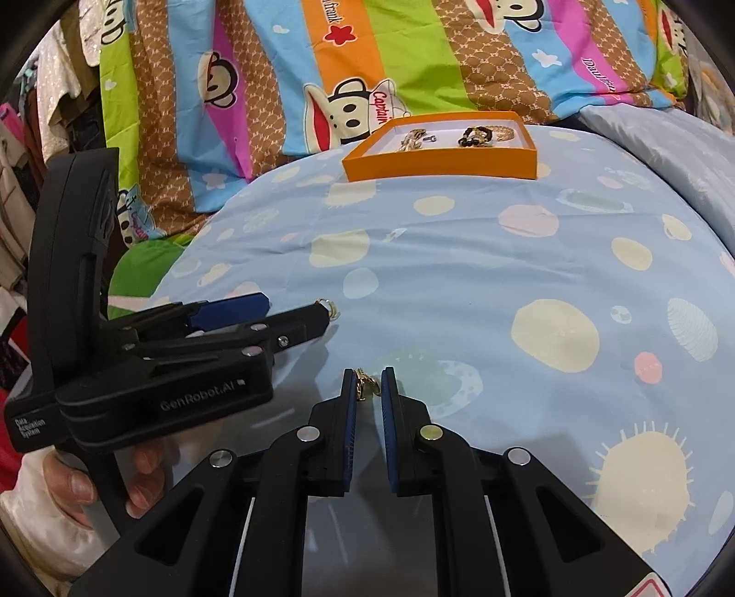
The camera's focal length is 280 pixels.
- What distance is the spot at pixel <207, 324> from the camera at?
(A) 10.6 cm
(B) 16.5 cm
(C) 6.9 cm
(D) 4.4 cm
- (B) 16.5 cm
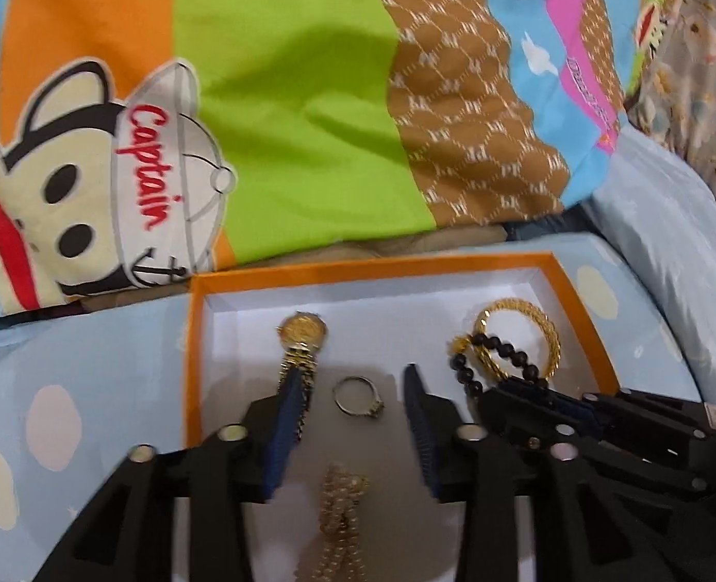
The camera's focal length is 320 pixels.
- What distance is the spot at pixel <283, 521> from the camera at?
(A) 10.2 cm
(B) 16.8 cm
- (A) 10.2 cm
